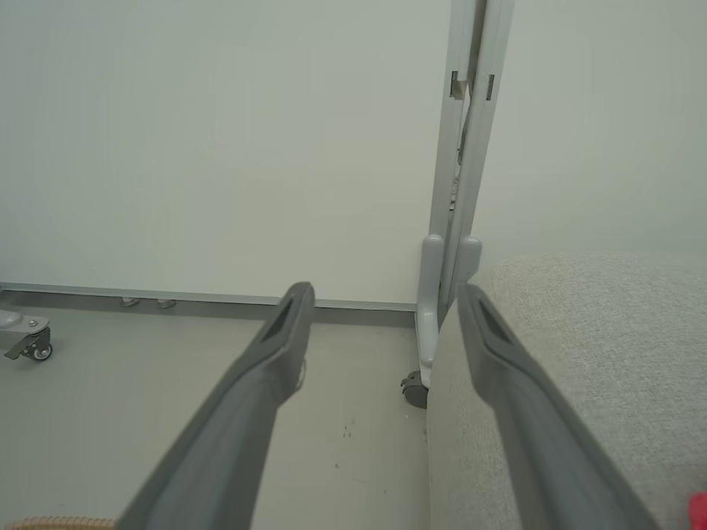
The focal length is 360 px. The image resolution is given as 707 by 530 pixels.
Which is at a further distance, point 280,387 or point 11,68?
point 11,68

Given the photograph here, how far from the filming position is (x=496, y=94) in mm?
532

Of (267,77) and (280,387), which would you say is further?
(267,77)

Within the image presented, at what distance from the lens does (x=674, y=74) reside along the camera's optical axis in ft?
1.590

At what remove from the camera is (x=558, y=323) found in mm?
275

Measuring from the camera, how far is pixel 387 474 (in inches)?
20.25

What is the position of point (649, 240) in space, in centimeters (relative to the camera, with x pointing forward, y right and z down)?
(61.1, 53.1, -4.4)

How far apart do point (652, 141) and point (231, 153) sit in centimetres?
68.2

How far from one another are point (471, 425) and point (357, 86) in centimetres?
49.0

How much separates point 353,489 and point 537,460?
0.521 meters

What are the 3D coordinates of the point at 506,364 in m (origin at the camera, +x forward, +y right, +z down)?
(0.078, 0.034, 0.022)

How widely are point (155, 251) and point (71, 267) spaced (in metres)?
0.207

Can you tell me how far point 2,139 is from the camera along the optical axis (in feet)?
2.103

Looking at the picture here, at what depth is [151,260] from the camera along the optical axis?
2.446ft

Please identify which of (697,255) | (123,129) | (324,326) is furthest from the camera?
(324,326)

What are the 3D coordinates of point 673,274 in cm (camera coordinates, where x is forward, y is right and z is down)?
(30.8, 29.1, 0.9)

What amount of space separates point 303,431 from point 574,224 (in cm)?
57.9

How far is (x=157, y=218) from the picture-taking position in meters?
0.695

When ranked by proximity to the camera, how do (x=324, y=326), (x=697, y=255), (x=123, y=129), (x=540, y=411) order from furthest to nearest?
(x=324, y=326), (x=123, y=129), (x=697, y=255), (x=540, y=411)

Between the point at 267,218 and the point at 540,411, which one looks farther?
the point at 267,218

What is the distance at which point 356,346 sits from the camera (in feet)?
2.426

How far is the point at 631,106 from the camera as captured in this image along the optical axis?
51.4 cm

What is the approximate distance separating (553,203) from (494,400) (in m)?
0.623
